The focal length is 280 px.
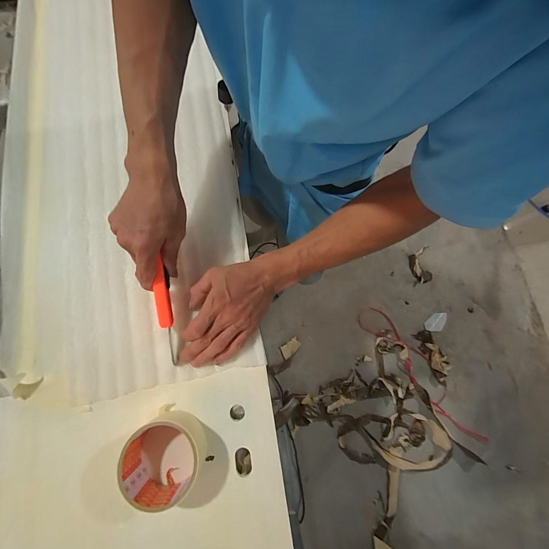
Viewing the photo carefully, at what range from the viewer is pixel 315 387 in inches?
46.09

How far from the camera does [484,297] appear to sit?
1.309 meters

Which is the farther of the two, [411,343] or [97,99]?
[411,343]

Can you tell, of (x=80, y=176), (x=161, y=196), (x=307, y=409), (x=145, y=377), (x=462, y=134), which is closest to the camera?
(x=462, y=134)

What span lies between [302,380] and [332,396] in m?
0.149

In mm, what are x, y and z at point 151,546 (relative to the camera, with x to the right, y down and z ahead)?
(-143, 318, 329)

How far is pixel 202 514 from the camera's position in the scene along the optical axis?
333mm

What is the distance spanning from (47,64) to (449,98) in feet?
2.054

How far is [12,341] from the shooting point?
14.39 inches

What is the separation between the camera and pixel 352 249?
1.134 feet

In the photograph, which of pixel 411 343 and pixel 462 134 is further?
pixel 411 343

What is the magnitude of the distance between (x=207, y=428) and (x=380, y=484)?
1120 millimetres

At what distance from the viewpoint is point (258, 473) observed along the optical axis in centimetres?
34.4

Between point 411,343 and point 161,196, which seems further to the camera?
point 411,343

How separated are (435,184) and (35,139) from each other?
0.569 metres

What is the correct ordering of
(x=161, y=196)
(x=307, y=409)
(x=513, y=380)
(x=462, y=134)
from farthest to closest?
(x=513, y=380) > (x=307, y=409) > (x=161, y=196) > (x=462, y=134)

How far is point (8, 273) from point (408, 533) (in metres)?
1.579

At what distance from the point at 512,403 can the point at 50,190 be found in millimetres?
1705

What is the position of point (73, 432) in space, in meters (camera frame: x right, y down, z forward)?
(-0.247, 0.195, 0.347)

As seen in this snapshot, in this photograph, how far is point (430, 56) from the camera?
0.582ft

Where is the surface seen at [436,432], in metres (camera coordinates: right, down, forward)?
(0.664, 0.647, 1.151)

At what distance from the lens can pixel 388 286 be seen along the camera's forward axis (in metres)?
1.311

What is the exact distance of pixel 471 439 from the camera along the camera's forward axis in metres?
1.154
